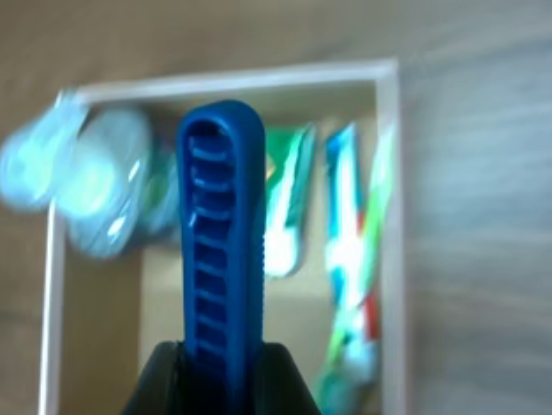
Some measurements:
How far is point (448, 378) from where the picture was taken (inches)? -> Close to 13.5 in.
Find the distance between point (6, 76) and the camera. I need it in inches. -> Point (6, 76) sits about 17.7 in away.
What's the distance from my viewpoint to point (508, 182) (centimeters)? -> Looks like 33.9 cm.
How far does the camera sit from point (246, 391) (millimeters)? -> I'd estimate 85 mm.
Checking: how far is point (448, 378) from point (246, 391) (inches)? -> Best guess: 11.2 in.
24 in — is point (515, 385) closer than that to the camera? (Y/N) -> Y.
